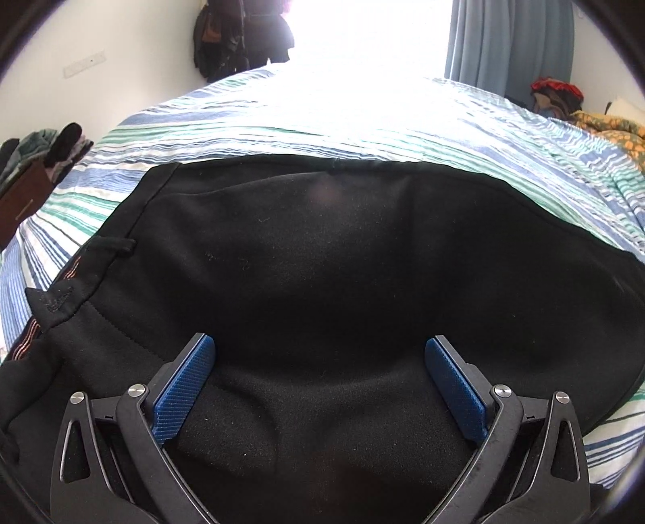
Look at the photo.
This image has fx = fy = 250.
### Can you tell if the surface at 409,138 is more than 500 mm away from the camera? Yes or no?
No.

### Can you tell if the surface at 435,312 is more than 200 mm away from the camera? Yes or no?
No.

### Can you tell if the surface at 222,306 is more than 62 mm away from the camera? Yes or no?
Yes.

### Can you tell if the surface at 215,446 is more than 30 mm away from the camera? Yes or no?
Yes.

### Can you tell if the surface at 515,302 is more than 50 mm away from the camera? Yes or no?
Yes.

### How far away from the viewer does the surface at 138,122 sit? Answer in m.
0.372 m.

